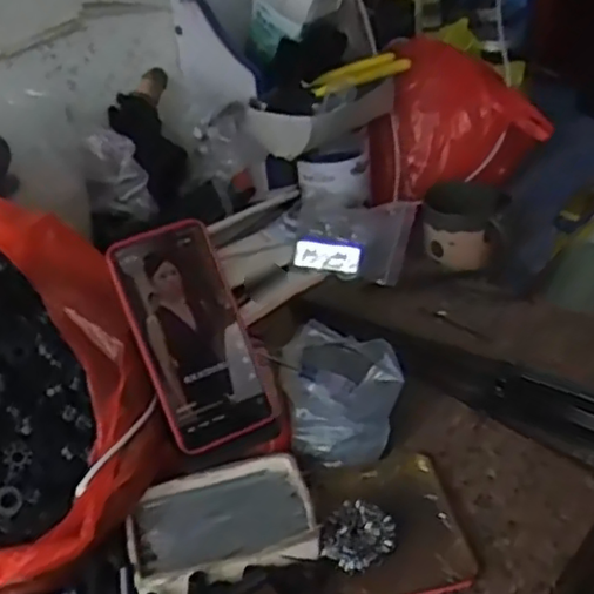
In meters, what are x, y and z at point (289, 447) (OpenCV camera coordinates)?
(-0.006, 0.121, 0.598)

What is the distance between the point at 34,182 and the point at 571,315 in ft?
1.797

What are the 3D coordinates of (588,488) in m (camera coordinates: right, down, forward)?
(0.220, 0.145, 0.560)

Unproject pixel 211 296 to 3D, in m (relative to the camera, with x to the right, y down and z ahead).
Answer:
(-0.064, 0.000, 0.565)

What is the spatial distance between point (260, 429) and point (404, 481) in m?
0.124

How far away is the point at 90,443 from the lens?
20.18 inches

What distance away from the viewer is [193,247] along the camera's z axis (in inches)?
22.27

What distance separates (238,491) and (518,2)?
115.4 cm

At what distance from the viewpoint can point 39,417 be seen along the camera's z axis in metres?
0.525

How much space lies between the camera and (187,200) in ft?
2.712

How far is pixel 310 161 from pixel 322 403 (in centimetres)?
39.3

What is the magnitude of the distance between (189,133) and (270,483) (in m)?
0.433

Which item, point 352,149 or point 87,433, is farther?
point 352,149

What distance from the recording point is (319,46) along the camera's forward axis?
92.9 cm

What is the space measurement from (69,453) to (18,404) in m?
0.054

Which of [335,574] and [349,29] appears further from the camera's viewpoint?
[349,29]

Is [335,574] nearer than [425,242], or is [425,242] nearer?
[335,574]

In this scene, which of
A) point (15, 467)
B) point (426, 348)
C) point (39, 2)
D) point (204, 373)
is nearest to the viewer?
point (15, 467)

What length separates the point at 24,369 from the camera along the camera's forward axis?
1.751ft

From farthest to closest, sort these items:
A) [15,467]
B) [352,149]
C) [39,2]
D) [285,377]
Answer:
[352,149]
[39,2]
[285,377]
[15,467]

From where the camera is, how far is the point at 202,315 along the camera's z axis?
22.11 inches

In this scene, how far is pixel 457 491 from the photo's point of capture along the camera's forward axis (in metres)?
0.569

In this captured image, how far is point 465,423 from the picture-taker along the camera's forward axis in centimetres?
63.6
